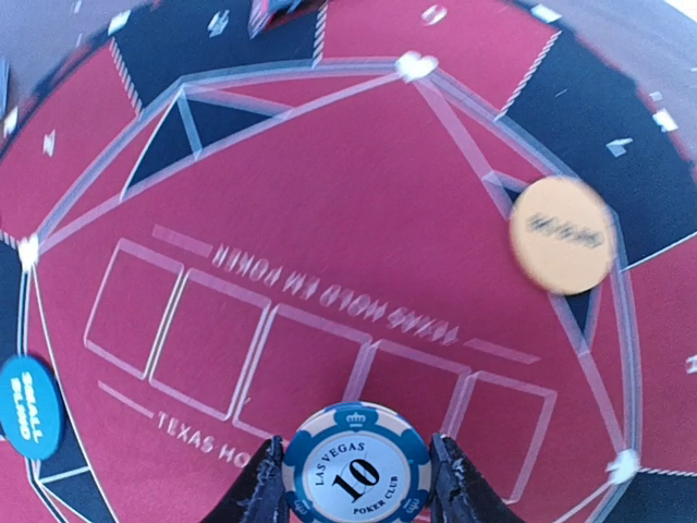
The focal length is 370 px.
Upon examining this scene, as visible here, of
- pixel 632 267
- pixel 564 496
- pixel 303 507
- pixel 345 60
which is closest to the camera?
pixel 303 507

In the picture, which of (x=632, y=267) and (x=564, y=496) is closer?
(x=564, y=496)

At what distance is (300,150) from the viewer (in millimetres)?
144

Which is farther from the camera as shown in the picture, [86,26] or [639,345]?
[86,26]

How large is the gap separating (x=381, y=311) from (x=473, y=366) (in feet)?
0.128

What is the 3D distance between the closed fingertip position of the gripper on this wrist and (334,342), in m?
0.043

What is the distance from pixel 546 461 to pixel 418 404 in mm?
58

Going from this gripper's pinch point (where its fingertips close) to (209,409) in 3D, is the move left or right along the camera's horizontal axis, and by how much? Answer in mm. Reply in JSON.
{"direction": "left", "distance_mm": 54}

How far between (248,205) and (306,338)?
0.055 meters

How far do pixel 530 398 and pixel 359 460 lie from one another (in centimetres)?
7.4

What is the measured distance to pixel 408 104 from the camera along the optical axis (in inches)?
5.90

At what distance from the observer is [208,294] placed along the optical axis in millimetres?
130

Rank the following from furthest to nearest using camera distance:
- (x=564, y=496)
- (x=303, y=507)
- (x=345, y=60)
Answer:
(x=345, y=60)
(x=564, y=496)
(x=303, y=507)

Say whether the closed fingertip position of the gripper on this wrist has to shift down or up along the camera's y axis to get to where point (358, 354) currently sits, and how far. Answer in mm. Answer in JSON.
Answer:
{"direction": "up", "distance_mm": 21}

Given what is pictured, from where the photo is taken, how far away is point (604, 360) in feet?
0.404

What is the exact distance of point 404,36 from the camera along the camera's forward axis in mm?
161

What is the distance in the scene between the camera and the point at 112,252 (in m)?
0.134

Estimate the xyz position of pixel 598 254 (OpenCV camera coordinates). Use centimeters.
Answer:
(10.2, -0.2, 13.1)

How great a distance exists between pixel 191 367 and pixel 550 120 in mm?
187

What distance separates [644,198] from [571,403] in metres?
0.105

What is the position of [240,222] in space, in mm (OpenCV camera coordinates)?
(-43, -14, 137)

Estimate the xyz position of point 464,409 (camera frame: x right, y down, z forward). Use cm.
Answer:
(3.9, 5.3, 12.0)

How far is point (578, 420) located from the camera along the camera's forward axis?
4.64 inches

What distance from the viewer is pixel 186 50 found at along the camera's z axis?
160 mm

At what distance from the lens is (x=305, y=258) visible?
0.437ft

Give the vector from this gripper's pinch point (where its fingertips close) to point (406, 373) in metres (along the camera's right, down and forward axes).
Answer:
(0.017, -0.015, 0.031)
